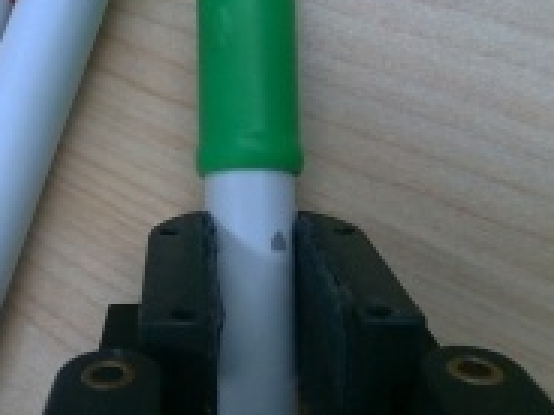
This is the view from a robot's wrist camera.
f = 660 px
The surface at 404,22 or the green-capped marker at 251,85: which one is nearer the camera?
The green-capped marker at 251,85.

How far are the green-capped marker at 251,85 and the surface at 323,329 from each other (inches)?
1.3 inches.

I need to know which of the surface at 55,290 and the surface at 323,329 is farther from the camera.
The surface at 55,290.

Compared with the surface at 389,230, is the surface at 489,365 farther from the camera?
No.

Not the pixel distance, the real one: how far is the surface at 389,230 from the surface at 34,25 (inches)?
2.7 inches.

